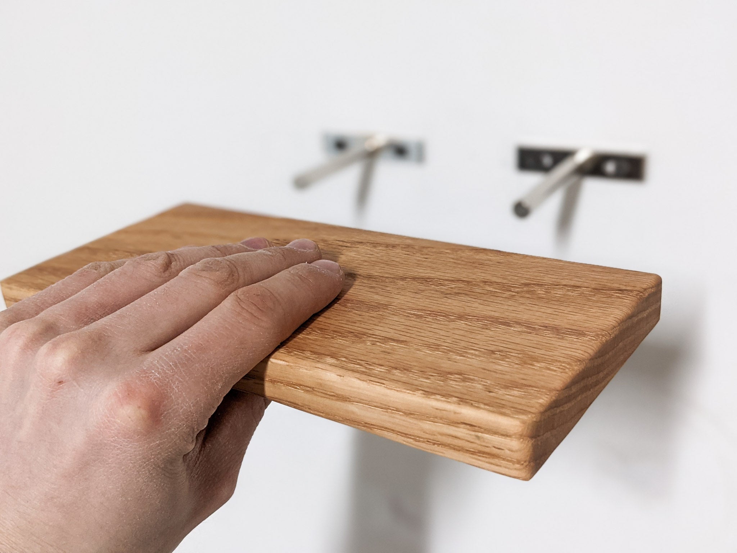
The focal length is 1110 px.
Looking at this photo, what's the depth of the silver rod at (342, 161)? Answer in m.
The depth of the silver rod at (342, 161) is 0.704 m.
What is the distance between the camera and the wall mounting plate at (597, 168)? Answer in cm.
From where the picture was taken, the wall mounting plate at (597, 168) is about 64.3 cm away.
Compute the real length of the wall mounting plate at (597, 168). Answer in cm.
At its longest, the wall mounting plate at (597, 168) measures roughly 7.4 cm.
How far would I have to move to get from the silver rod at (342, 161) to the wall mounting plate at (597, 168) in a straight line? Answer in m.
From the silver rod at (342, 161) to the wall mounting plate at (597, 168) it is 0.162 m.
